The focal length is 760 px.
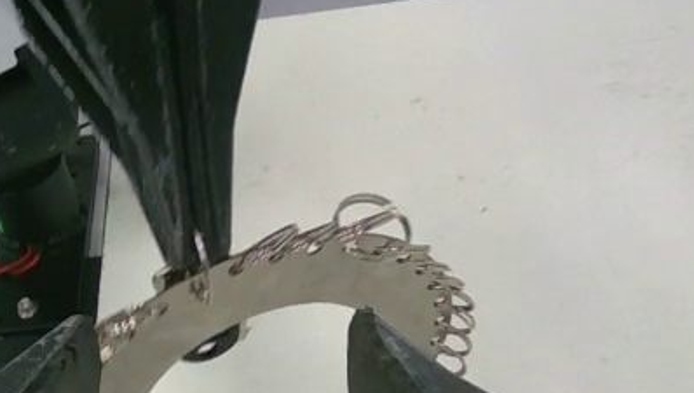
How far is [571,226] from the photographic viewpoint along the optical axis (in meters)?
0.532

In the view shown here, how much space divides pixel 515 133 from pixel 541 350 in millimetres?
199

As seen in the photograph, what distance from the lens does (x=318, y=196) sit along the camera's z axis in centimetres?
55.7

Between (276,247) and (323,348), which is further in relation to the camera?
(323,348)

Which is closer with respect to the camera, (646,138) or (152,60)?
(152,60)

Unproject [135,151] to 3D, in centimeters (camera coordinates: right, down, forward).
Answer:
(-5.2, -1.1, 18.1)

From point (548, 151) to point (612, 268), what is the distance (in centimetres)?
11.6

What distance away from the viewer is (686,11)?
716mm

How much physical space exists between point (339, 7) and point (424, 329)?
623 mm

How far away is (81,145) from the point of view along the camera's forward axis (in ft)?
1.937

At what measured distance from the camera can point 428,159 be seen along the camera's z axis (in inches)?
22.99

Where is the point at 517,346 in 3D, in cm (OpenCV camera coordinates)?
(9.9, 9.0, 46.2)

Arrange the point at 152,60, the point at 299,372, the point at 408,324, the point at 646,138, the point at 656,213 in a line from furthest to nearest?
the point at 646,138 > the point at 656,213 > the point at 299,372 > the point at 408,324 > the point at 152,60

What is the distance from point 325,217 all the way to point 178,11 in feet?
1.282

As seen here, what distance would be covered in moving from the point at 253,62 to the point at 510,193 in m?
0.266

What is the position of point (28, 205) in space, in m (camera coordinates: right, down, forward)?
(-0.220, 0.006, 0.495)

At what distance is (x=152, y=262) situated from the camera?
513 millimetres

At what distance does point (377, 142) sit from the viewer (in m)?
0.601

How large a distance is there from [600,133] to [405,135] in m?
0.143

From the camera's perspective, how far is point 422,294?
221 millimetres

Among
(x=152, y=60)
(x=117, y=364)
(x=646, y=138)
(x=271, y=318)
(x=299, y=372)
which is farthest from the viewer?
(x=646, y=138)

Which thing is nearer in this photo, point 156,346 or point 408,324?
point 156,346

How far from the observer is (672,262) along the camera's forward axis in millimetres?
508
